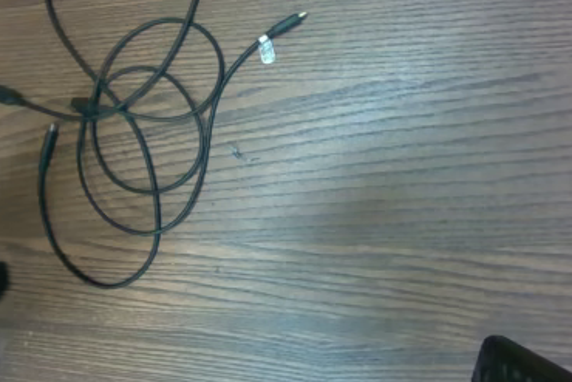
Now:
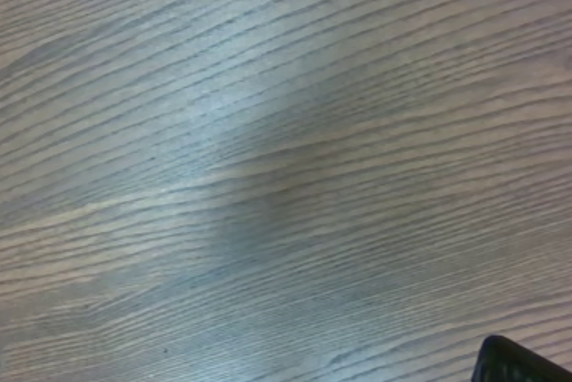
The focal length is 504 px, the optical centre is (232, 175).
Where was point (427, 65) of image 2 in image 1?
out of view
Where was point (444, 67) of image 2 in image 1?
out of view
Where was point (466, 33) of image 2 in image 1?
out of view
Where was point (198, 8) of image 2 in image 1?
[544, 89]
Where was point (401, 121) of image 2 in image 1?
out of view
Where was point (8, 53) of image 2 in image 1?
[333, 80]
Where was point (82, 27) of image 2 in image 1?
[416, 75]
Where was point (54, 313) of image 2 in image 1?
[288, 338]
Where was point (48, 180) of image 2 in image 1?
[330, 209]
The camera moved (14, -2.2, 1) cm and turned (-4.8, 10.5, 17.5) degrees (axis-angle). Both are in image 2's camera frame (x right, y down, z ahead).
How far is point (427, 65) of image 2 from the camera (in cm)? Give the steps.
In image 1: out of view, so can't triangulate
Depth: about 34.8 cm
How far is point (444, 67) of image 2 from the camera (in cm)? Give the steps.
In image 1: out of view, so can't triangulate
Depth: about 34.8 cm
